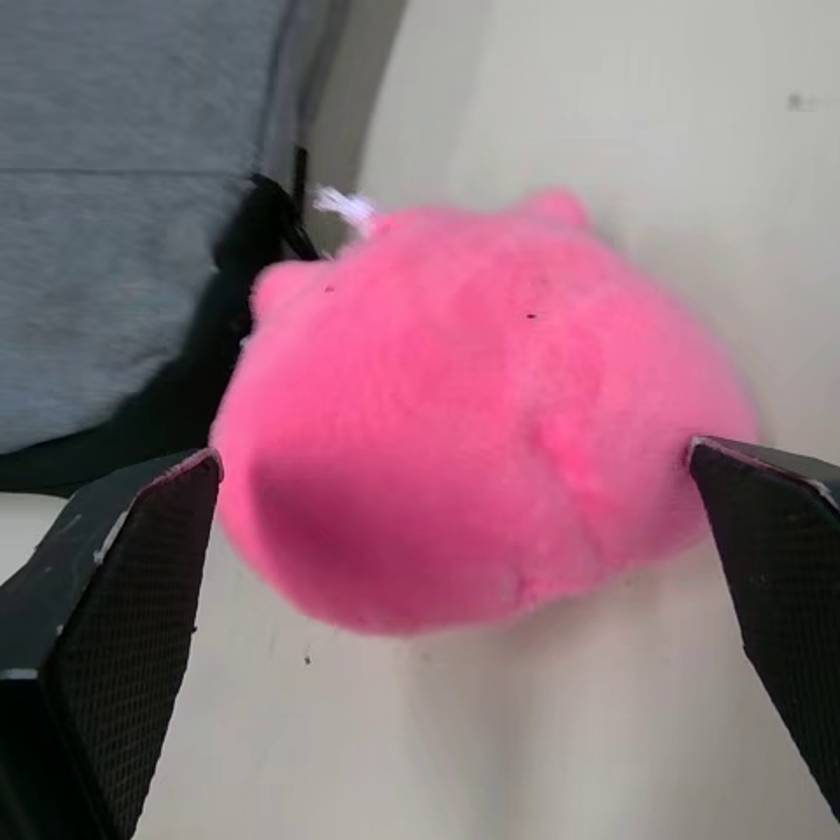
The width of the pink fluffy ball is 90 millimetres.
